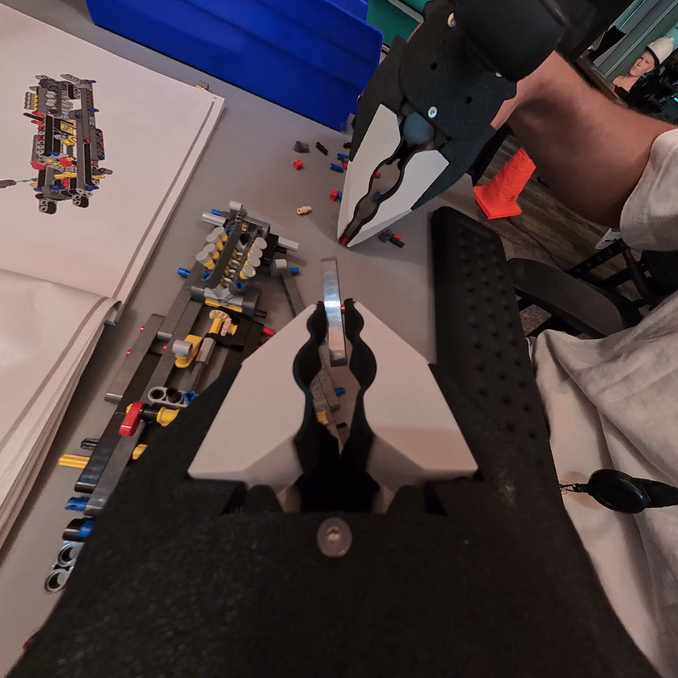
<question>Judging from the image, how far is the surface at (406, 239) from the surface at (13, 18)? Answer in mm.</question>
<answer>Around 392 mm</answer>
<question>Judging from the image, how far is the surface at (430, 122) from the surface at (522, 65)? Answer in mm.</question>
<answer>Around 90 mm</answer>
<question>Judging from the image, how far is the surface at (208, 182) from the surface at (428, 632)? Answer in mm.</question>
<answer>Around 296 mm</answer>
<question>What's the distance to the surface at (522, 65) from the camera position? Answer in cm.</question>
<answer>Around 12.0 cm</answer>
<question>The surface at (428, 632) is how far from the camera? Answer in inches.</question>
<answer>Around 1.6 in</answer>
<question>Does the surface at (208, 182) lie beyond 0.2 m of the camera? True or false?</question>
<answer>True</answer>
